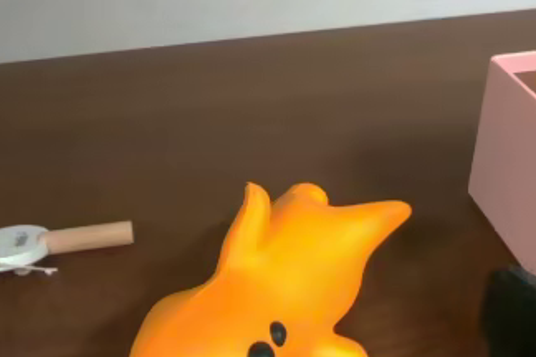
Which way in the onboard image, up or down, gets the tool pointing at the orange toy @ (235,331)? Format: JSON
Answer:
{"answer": "down"}
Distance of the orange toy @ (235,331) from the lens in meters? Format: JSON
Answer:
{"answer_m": 0.21}
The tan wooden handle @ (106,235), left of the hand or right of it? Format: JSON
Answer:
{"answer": "left"}
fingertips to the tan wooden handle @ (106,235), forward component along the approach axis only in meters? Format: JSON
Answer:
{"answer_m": 0.20}
